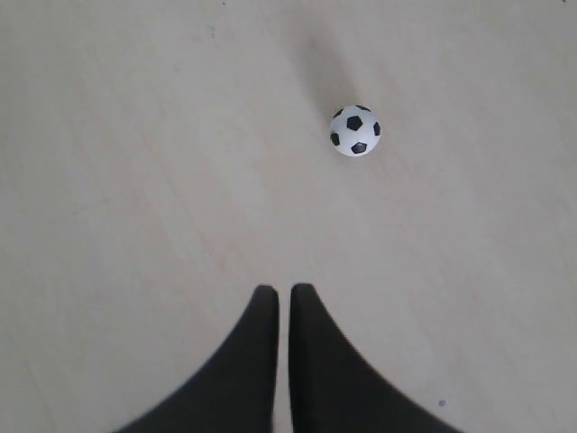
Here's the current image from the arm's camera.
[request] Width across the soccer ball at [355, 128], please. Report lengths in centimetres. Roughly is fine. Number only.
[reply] 3
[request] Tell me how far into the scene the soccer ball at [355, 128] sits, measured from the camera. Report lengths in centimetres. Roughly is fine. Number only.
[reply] 29
